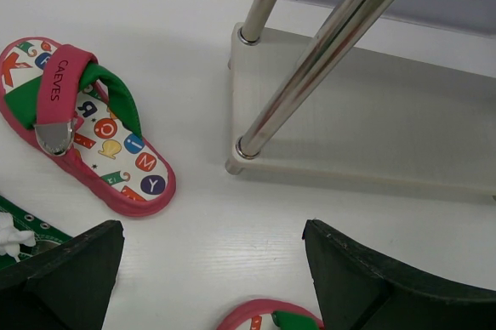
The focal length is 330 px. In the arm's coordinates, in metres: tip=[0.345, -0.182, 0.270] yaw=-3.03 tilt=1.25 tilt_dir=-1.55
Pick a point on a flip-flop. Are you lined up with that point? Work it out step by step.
Flip-flop: pixel (50, 98)
Spot straight below the gripper: (163, 277)
Offset right in the picture ≈ -0.129 m
Offset up in the picture ≈ 0.165 m
Picture right, in the arm's axes = (cos(yaw), sin(yaw)) = (cos(-3.03), sin(-3.03)) = (-0.994, -0.111)
Picture up, in the arm's axes = (-sin(yaw), cos(yaw)) = (0.111, -0.994)
Move = offset right · picture right + offset up · picture up = -0.129 · (-0.994, -0.111) + 0.165 · (0.111, -0.994) = (0.147, -0.150) m
New position = tip + move = (0.345, -0.182) + (0.147, -0.150) = (0.492, -0.332) m
Distance to move = √(0.147² + (-0.150)²) = 0.210 m
Lined up (within 0.02 m)? 0.210 ≥ 0.02, so no
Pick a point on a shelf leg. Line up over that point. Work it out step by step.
Shelf leg: pixel (366, 0)
Spot straight below the gripper: (163, 277)
Offset right in the picture ≈ 0.077 m
Offset up in the picture ≈ 0.121 m
Picture right, in the arm's axes = (cos(yaw), sin(yaw)) = (cos(-3.03), sin(-3.03)) = (-0.994, -0.111)
Picture up, in the arm's axes = (-sin(yaw), cos(yaw)) = (0.111, -0.994)
Move = offset right · picture right + offset up · picture up = 0.077 · (-0.994, -0.111) + 0.121 · (0.111, -0.994) = (-0.063, -0.129) m
New position = tip + move = (0.345, -0.182) + (-0.063, -0.129) = (0.282, -0.311) m
Distance to move = √((-0.063)² + (-0.129)²) = 0.144 m
Lined up already (within 0.02 m)? 0.144 ≥ 0.02, so no
